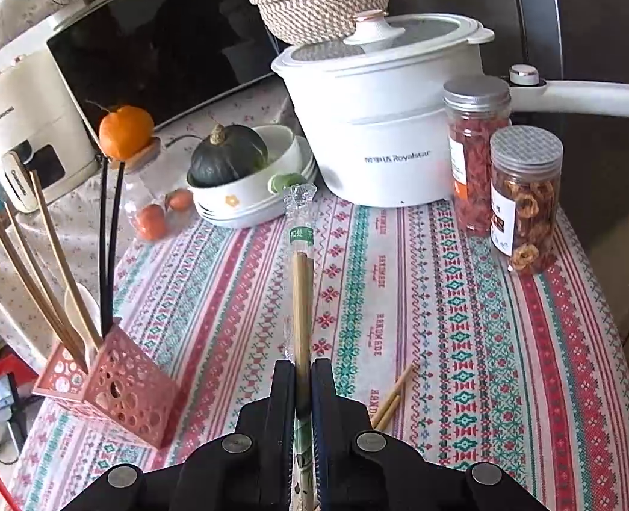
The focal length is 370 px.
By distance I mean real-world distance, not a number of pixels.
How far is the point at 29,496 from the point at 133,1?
666 millimetres

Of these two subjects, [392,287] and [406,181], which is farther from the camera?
[406,181]

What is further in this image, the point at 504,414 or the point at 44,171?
the point at 44,171

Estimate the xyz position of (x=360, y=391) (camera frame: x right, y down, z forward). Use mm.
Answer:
(35, 101, 263)

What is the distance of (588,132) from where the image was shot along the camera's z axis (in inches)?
17.17

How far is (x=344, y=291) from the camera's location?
341 mm

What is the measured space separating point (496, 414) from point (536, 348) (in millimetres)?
63

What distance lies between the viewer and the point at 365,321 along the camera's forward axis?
0.309 metres

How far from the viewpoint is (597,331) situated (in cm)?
22.5

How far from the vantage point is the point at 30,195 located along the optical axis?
20.02 inches

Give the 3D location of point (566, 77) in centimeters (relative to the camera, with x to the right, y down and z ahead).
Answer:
(33.3, -24.0, 36.5)

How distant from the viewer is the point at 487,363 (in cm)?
24.5

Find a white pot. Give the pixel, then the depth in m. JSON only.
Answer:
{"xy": [381, 142], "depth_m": 0.333}

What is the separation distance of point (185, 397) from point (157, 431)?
42 mm

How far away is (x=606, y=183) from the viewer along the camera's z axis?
52.7 centimetres

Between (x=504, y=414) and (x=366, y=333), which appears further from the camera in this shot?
(x=366, y=333)

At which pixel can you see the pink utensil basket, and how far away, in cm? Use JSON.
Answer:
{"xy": [109, 382], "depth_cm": 23.3}

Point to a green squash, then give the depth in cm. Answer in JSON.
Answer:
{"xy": [229, 153], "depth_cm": 41.9}

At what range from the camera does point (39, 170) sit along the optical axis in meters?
0.540

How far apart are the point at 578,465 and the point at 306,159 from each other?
41.2 centimetres
